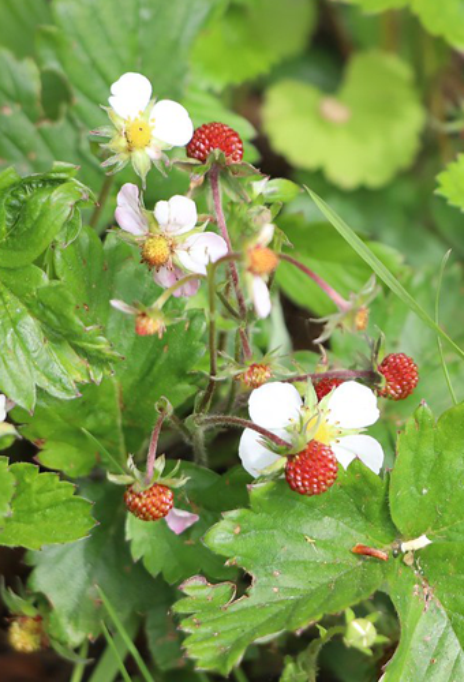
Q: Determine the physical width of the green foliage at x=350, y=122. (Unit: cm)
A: 3.2
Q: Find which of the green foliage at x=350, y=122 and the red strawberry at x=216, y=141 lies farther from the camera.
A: green foliage
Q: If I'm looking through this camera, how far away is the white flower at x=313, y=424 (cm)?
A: 19.6
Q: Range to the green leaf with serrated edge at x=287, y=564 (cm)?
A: 20.3
